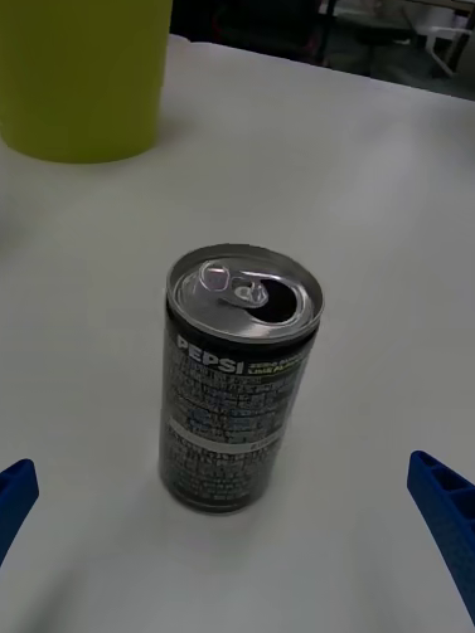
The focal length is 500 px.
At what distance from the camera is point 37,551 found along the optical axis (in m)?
0.189

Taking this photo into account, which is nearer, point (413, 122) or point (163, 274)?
point (163, 274)

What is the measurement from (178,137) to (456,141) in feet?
1.178

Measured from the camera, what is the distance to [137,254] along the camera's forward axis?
1.168 feet

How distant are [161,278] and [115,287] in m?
0.032

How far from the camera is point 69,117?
430 mm

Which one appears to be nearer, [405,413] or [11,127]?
[405,413]

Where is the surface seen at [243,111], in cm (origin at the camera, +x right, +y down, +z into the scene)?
(0.8, -25.8, 63.0)

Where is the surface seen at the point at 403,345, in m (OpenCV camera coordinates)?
(0.105, 0.018, 0.314)

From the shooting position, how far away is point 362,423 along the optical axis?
0.260 metres

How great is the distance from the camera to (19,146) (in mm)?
456

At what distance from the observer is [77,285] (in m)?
0.320

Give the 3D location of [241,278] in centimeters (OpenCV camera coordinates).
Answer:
(0.1, -1.3, 16.9)

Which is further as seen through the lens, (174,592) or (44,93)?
(44,93)

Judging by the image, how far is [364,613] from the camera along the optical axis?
0.187m

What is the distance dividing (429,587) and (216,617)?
88 millimetres

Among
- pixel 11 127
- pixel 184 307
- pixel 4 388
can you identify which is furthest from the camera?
pixel 11 127

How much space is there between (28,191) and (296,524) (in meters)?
0.338

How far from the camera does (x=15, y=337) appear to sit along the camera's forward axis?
277 mm

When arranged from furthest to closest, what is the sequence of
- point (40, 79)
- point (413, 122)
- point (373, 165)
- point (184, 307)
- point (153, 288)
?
point (413, 122) > point (373, 165) > point (40, 79) > point (153, 288) > point (184, 307)

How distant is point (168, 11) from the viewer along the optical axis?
441 mm

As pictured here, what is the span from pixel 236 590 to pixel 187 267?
0.411ft

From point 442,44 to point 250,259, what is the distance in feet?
12.580
